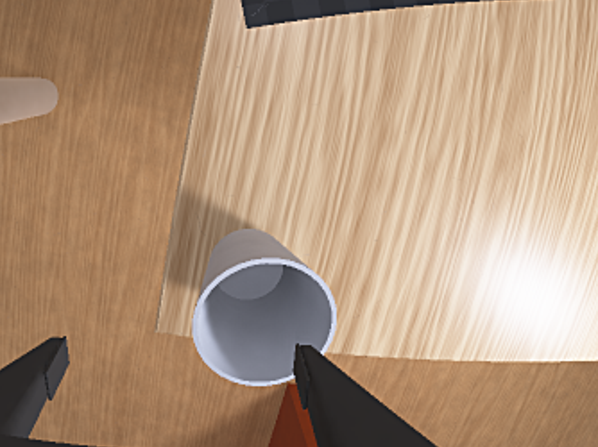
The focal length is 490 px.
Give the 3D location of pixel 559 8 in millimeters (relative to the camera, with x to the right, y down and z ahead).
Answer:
(242, -186, 376)

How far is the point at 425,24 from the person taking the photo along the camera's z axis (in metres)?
0.35

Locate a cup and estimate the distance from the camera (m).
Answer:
(260,310), 0.368 m

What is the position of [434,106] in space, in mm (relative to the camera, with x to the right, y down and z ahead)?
(109, -91, 375)

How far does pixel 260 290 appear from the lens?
38.2 cm

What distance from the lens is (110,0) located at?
1.01 metres

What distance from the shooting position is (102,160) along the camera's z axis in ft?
3.64

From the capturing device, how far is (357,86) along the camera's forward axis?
358 mm

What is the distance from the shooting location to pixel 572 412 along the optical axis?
1743mm

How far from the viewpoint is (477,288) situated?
1.416 ft

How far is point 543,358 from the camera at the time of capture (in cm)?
48.0
